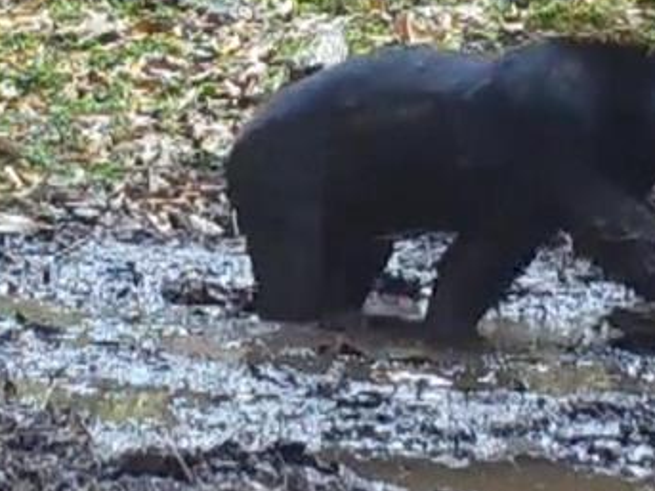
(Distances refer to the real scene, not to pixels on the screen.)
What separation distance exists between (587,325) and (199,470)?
341 centimetres

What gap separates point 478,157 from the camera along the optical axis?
347 inches

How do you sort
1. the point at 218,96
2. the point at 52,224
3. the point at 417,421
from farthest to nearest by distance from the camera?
the point at 218,96 > the point at 52,224 > the point at 417,421

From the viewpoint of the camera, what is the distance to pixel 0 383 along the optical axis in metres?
7.37

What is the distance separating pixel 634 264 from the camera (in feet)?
28.5

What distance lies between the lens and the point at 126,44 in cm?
1321

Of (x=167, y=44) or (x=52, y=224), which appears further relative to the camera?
(x=167, y=44)

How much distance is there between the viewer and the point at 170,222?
35.0 ft

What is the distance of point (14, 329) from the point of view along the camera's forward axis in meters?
8.24

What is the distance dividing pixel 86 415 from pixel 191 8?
23.4ft

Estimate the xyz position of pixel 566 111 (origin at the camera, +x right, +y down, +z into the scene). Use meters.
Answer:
(0.86, -0.48, 8.77)

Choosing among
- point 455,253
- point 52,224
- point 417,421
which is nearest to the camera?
point 417,421

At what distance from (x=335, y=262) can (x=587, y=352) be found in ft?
3.80

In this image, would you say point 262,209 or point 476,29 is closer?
point 262,209

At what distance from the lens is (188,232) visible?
415 inches

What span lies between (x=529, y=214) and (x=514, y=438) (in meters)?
1.99

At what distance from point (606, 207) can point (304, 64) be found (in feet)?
13.5

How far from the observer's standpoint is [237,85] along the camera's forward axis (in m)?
12.6

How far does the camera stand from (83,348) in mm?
8032

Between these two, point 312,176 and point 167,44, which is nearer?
point 312,176

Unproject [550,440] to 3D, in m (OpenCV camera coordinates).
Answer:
(0.63, 0.55, 6.88)

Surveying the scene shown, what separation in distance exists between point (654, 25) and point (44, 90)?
3.18m

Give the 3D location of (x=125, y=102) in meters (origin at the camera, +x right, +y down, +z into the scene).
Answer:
(-1.02, -0.72, 12.34)
